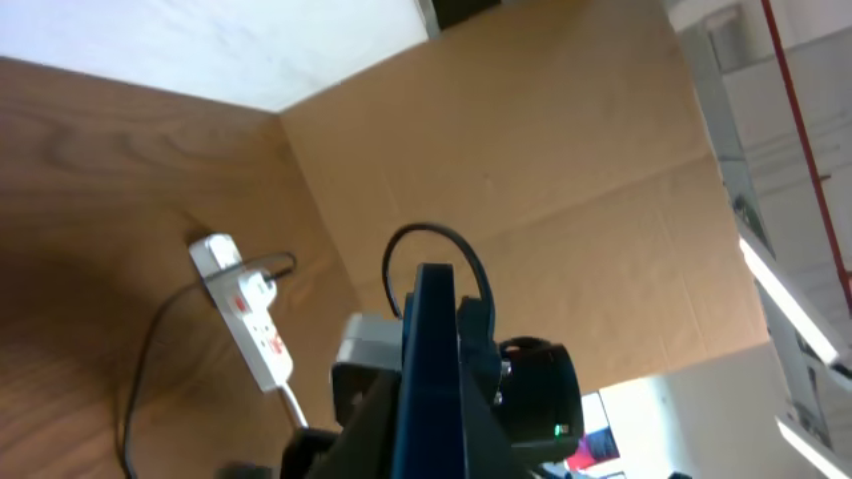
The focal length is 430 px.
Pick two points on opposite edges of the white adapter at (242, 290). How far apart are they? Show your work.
Real size ≈ 20.6 cm
Edges: (213, 234), (288, 375)
Size in the image = √((288 - 213)² + (375 - 234)²) = 160 px
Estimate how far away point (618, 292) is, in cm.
87.2
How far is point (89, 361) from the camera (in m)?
0.356
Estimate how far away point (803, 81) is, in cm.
257.0
